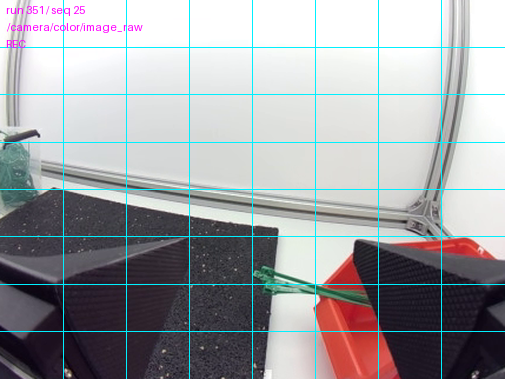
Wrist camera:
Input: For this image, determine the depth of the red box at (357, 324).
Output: 0.298m
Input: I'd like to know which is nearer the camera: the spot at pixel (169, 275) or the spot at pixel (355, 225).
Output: the spot at pixel (169, 275)
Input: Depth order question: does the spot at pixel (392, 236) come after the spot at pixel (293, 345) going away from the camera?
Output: yes
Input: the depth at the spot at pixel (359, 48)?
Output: 0.493m
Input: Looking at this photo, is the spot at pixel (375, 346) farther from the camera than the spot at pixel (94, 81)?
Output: no
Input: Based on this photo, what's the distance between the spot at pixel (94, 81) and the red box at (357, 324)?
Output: 0.802m
